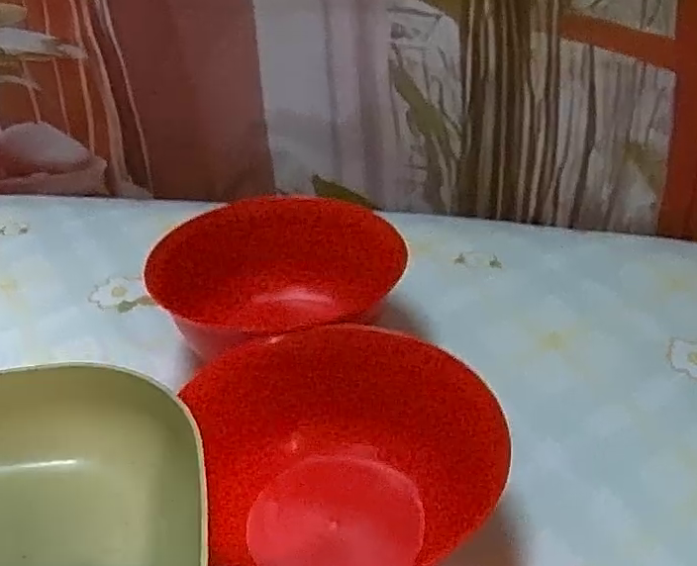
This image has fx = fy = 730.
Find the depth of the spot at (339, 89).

516 millimetres

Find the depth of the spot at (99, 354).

360 millimetres

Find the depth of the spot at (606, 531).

263 millimetres

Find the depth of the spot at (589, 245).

440 millimetres

